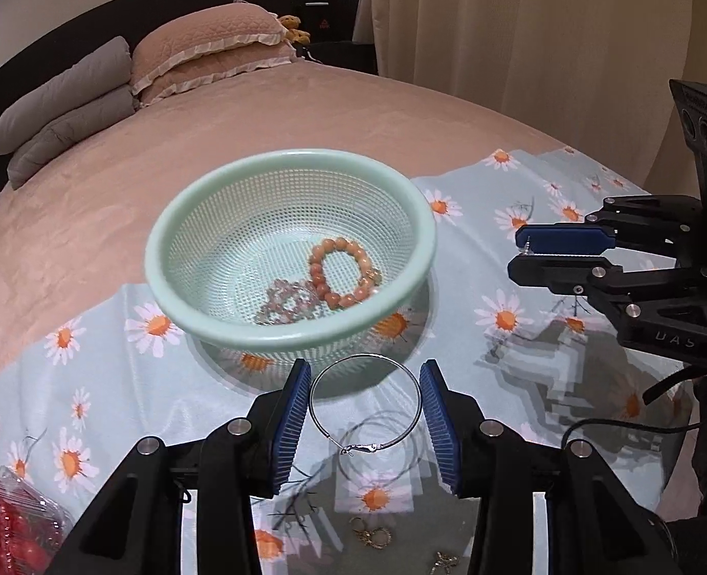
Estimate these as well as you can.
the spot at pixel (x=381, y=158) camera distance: 41.5 centimeters
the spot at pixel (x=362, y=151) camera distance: 43.1 centimeters
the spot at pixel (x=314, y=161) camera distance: 27.8 centimeters
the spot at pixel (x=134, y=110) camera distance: 82.5 centimeters
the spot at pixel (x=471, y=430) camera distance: 7.5 centimeters
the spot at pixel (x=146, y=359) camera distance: 20.8 centimeters
